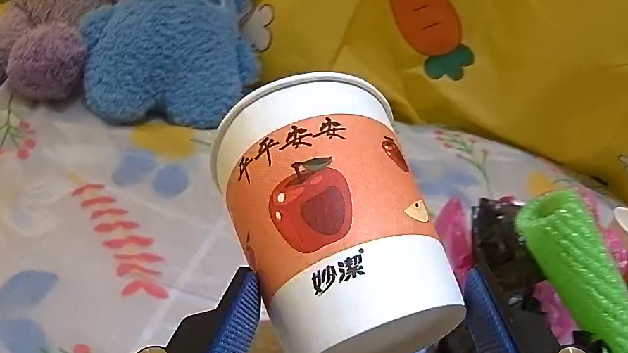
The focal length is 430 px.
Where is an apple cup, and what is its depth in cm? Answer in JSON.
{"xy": [327, 209], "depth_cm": 10.8}
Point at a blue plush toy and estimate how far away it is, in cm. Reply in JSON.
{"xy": [166, 50], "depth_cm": 36.5}
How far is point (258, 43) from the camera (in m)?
0.460
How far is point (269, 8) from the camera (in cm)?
44.0
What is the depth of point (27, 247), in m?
0.205
